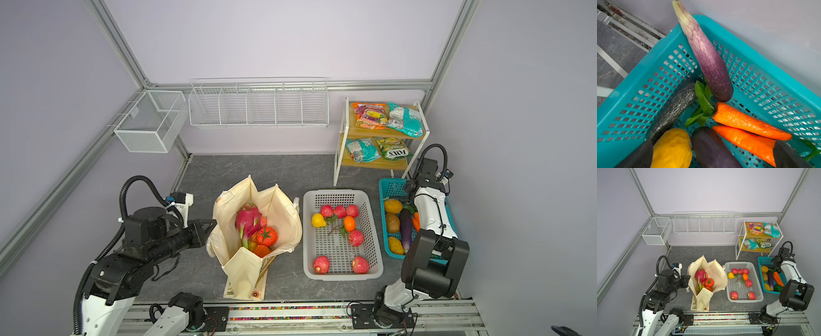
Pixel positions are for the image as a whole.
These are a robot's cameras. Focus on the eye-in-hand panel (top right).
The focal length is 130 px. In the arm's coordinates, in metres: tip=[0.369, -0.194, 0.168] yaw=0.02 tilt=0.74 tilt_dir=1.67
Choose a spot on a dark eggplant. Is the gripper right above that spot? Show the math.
Dark eggplant: pixel (718, 162)
Where the gripper would land: (717, 127)
Gap right in the image ≈ 0.001 m
Gap up in the image ≈ -0.043 m
Image right, in the arm's axes = (cos(yaw), sin(yaw)) = (cos(0.02), sin(0.02)) = (1.000, 0.020)
Image up, in the arm's axes = (-sin(yaw), cos(yaw)) = (-0.020, 1.000)
Move = gap right * image right + gap up * image up = 0.001 * (1.000, 0.020) + (-0.043) * (-0.020, 1.000) = (0.002, -0.043) m
Goal = tip + move = (0.369, -0.194) + (0.002, -0.043) = (0.371, -0.237) m
Length of the move = sqrt(0.002^2 + (-0.043)^2) = 0.043 m
Lined up (within 0.02 m)? 0.043 >= 0.02, so no
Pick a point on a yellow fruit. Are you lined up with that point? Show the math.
Yellow fruit: pixel (669, 158)
Where the gripper would land: (717, 127)
Gap right in the image ≈ -0.068 m
Gap up in the image ≈ -0.035 m
Image right, in the arm's axes = (cos(yaw), sin(yaw)) = (cos(0.02), sin(0.02)) = (1.000, 0.020)
Image up, in the arm's axes = (-sin(yaw), cos(yaw)) = (-0.020, 1.000)
Move = gap right * image right + gap up * image up = -0.068 * (1.000, 0.020) + (-0.035) * (-0.020, 1.000) = (-0.067, -0.036) m
Goal = tip + move = (0.369, -0.194) + (-0.067, -0.036) = (0.302, -0.230) m
Length of the move = sqrt((-0.067)^2 + (-0.036)^2) = 0.076 m
Lined up (within 0.02 m)? 0.076 >= 0.02, so no
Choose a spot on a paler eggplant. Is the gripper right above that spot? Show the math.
Paler eggplant: pixel (706, 57)
Where the gripper would land: (717, 127)
Gap right in the image ≈ -0.010 m
Gap up in the image ≈ 0.094 m
Image right, in the arm's axes = (cos(yaw), sin(yaw)) = (cos(0.02), sin(0.02)) = (1.000, 0.020)
Image up, in the arm's axes = (-sin(yaw), cos(yaw)) = (-0.020, 1.000)
Move = gap right * image right + gap up * image up = -0.010 * (1.000, 0.020) + 0.094 * (-0.020, 1.000) = (-0.012, 0.094) m
Goal = tip + move = (0.369, -0.194) + (-0.012, 0.094) = (0.357, -0.100) m
Length of the move = sqrt((-0.012)^2 + 0.094^2) = 0.095 m
Lined up (within 0.02 m)? 0.095 >= 0.02, so no
